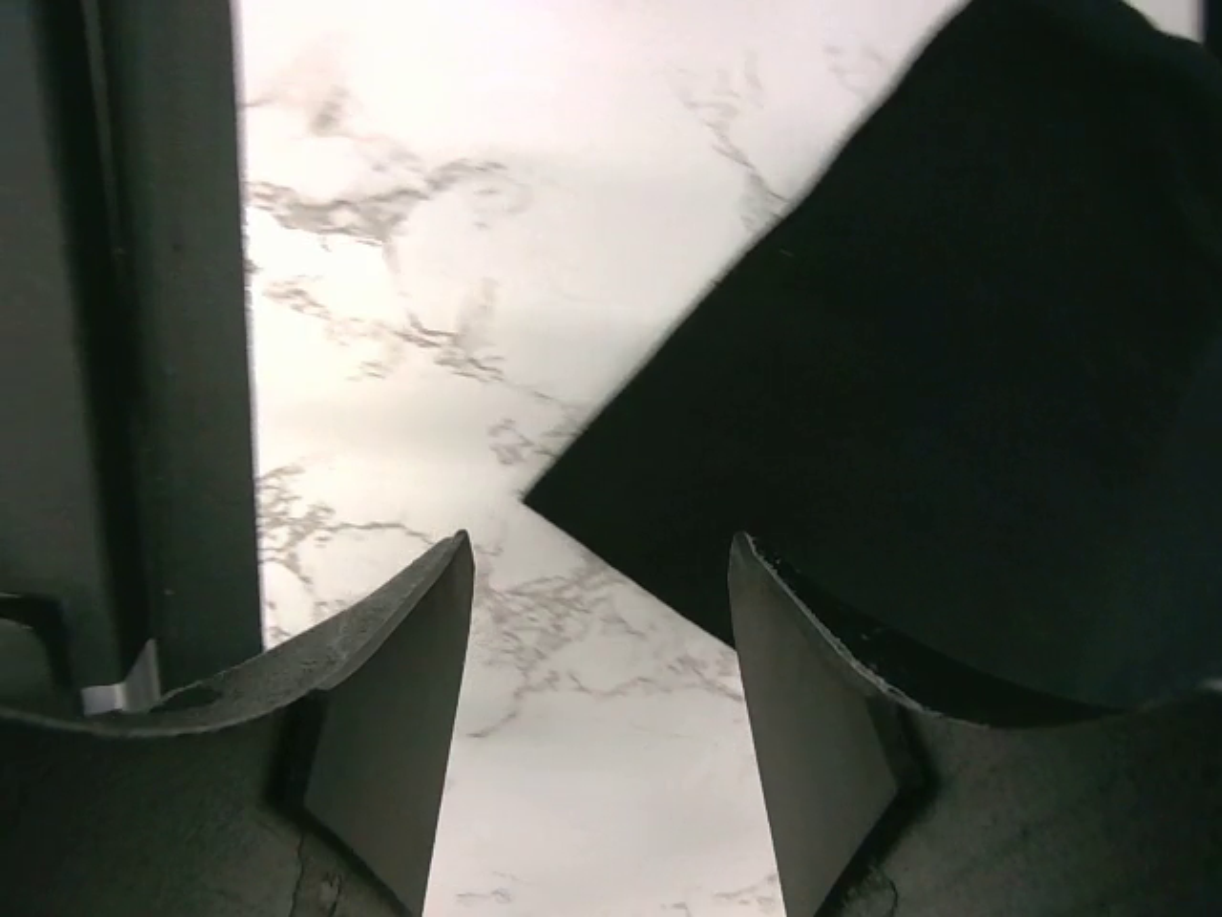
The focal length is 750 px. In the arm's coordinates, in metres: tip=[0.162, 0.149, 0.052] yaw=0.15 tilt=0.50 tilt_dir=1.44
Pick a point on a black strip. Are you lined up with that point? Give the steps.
Black strip: at (134, 325)
Spot straight below the gripper: (572, 477)
Gap right in the picture ≈ -0.098 m
Gap up in the picture ≈ 0.042 m
Picture right, in the arm's axes = (cos(yaw), sin(yaw)) = (cos(0.15), sin(0.15)) = (0.989, 0.149)
Picture up, in the arm's axes = (-sin(yaw), cos(yaw)) = (-0.149, 0.989)
Move = gap right * picture right + gap up * picture up = -0.098 * (0.989, 0.149) + 0.042 * (-0.149, 0.989) = (-0.103, 0.027) m
Goal = tip + move = (0.162, 0.149) + (-0.103, 0.027) = (0.059, 0.176) m
Length of the move = sqrt((-0.103)^2 + 0.027^2) = 0.106 m
Lined up (within 0.02 m)? 0.106 >= 0.02, so no
